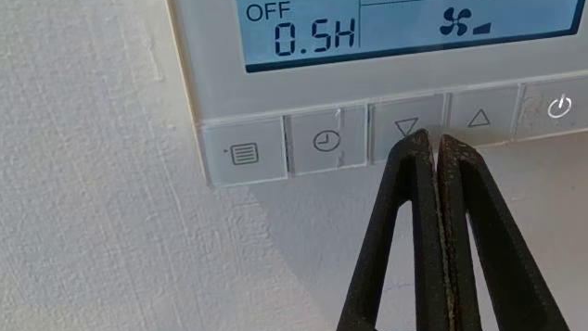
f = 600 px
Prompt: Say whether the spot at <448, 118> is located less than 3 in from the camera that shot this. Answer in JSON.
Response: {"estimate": false}

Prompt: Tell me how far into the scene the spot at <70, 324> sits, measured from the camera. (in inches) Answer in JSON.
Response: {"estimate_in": 6.5}

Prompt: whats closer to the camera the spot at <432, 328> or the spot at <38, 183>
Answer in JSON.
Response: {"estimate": "spot at <432, 328>"}

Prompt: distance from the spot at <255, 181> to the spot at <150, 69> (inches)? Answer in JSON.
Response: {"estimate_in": 1.2}

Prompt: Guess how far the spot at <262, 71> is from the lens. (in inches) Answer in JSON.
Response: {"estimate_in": 4.4}

